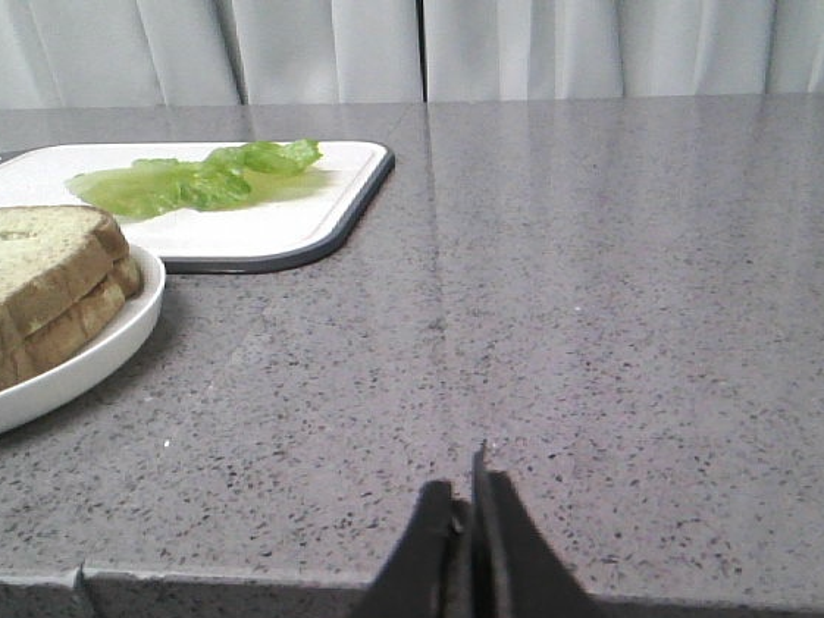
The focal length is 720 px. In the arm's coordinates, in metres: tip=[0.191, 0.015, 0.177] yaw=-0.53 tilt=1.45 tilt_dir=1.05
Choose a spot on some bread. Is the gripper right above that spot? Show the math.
Bread: pixel (63, 267)
Spot straight below the gripper: below the picture
Gap right in the picture ≈ -0.168 m
Gap up in the picture ≈ 0.190 m
Picture right, in the arm's axes = (cos(yaw), sin(yaw)) = (cos(-0.53), sin(-0.53)) = (0.863, -0.506)
Picture up, in the arm's axes = (-sin(yaw), cos(yaw)) = (0.506, 0.863)
Move = gap right · picture right + gap up · picture up = -0.168 · (0.863, -0.506) + 0.190 · (0.506, 0.863) = (-0.049, 0.249) m
New position = tip + move = (0.191, 0.015) + (-0.049, 0.249) = (0.142, 0.264) m
Distance to move = √((-0.049)² + 0.249²) = 0.254 m
Lined up (within 0.02 m)? 0.254 ≥ 0.02, so no
